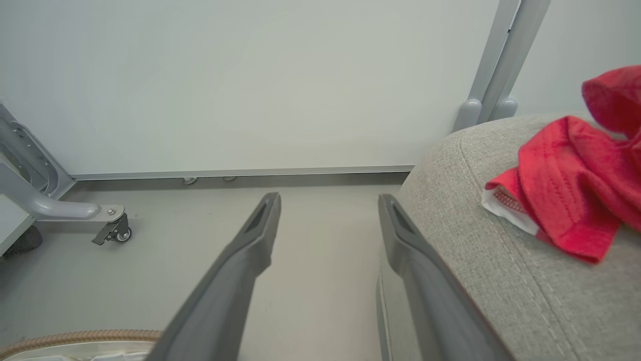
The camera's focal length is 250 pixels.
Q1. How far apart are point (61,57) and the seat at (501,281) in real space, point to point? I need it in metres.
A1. 0.685 metres

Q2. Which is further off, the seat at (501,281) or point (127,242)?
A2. Point (127,242)

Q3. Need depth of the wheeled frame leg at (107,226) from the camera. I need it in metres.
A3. 0.510 metres

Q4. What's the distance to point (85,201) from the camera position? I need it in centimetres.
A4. 64.5 centimetres

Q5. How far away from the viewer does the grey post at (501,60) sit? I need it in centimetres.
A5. 41.2 centimetres

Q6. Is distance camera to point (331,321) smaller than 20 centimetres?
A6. Nope

